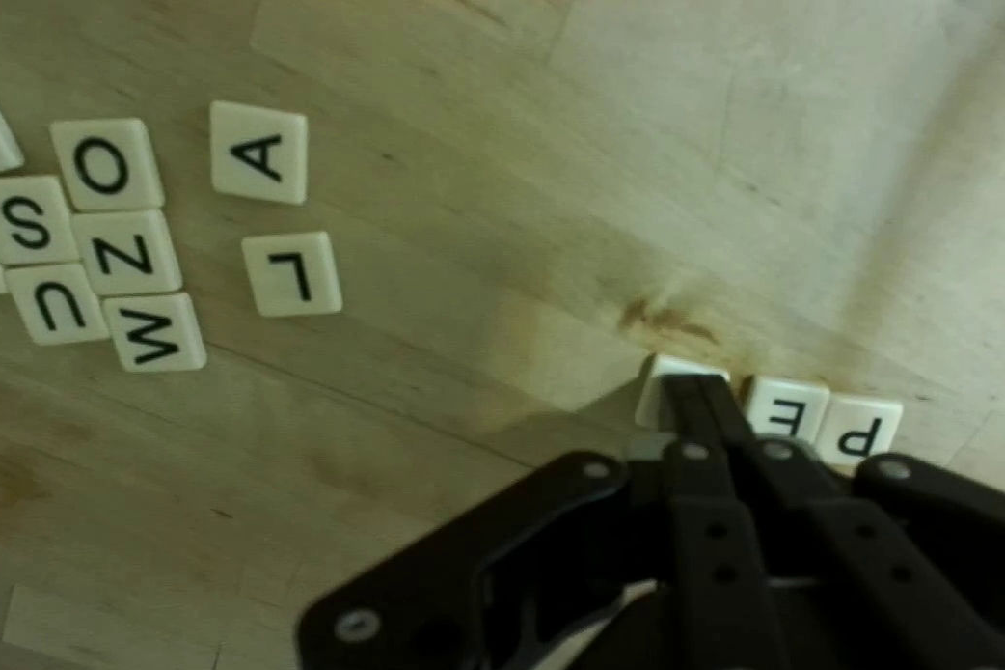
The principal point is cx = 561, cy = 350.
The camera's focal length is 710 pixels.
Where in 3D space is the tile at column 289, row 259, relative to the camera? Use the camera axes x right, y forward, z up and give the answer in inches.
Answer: (-2.4, 6.2, 0.8)
